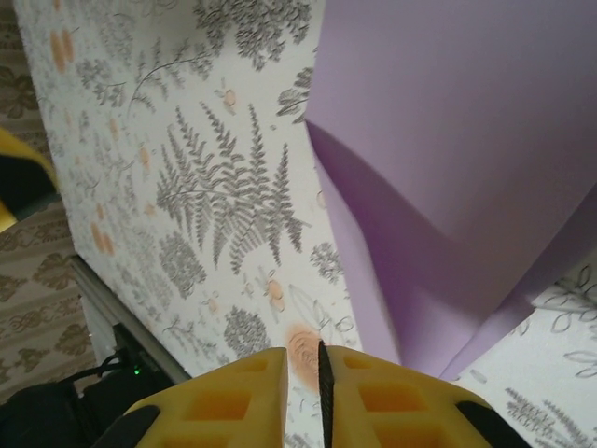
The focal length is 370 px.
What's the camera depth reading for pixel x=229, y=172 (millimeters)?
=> Somewhere near 196 mm.
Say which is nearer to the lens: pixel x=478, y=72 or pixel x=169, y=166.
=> The nearer one is pixel x=478, y=72.
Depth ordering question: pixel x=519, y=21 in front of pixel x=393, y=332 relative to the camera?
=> Yes
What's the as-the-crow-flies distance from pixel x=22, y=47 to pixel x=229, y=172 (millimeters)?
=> About 505 mm, straight-line.
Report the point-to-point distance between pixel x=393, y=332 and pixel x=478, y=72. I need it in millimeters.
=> ~95 mm
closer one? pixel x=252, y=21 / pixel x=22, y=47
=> Closer: pixel x=252, y=21
